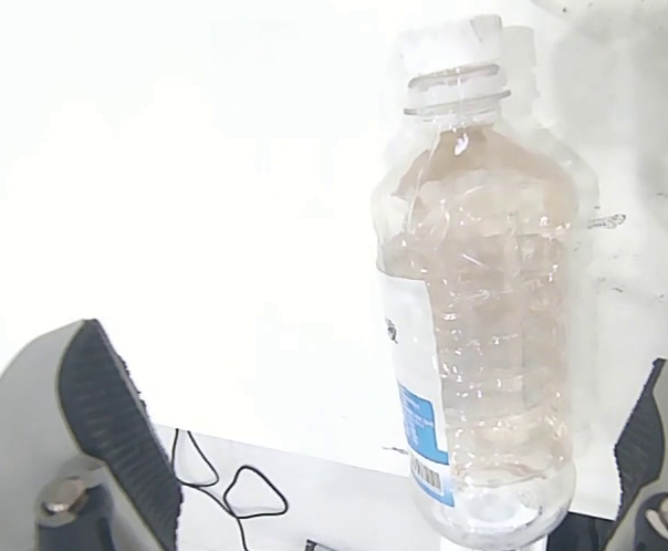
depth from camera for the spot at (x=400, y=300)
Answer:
~0.165 m
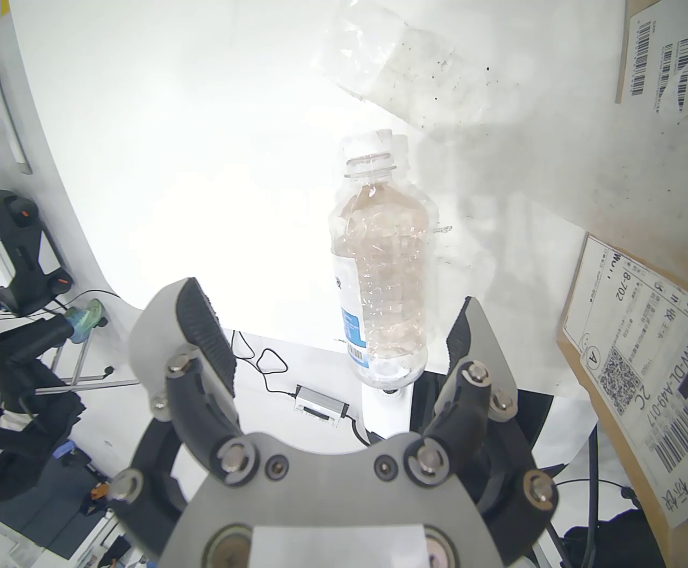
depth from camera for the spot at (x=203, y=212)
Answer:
~0.249 m
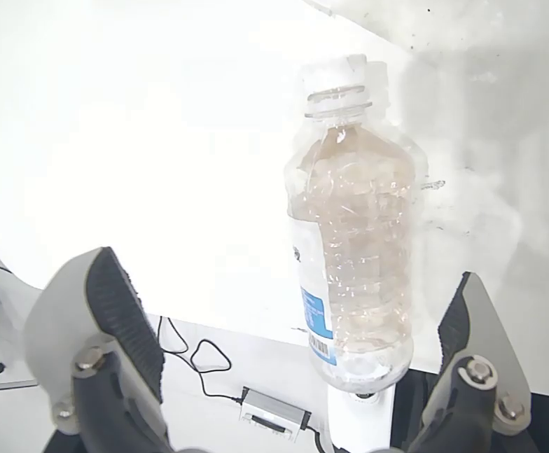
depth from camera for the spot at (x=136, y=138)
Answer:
~0.247 m
